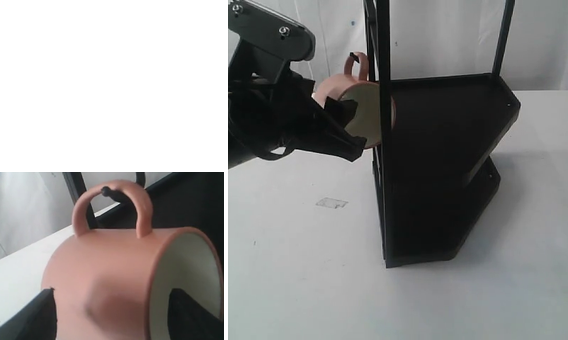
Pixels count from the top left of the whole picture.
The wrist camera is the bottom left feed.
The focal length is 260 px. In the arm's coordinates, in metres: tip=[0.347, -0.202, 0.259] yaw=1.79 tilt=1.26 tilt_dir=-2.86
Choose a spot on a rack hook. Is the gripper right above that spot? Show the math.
Rack hook: at (107, 191)
Going straight down, the gripper lands at: (112, 308)
Error right in the image ≈ 0.004 m
Error up in the image ≈ 0.042 m
Image right, in the arm's axes = (cos(yaw), sin(yaw)) = (cos(1.79), sin(1.79)) = (-0.217, 0.976)
Image up, in the arm's axes = (-sin(yaw), cos(yaw)) = (-0.976, -0.217)
Move = error right · image right + error up · image up = 0.004 · (-0.217, 0.976) + 0.042 · (-0.976, -0.217) = (-0.042, -0.005) m
New position = tip + move = (0.347, -0.202) + (-0.042, -0.005) = (0.305, -0.207) m
Length of the move = √((-0.042)² + (-0.005)²) = 0.042 m
Lined up (within 0.02 m)? 0.042 ≥ 0.02, so no
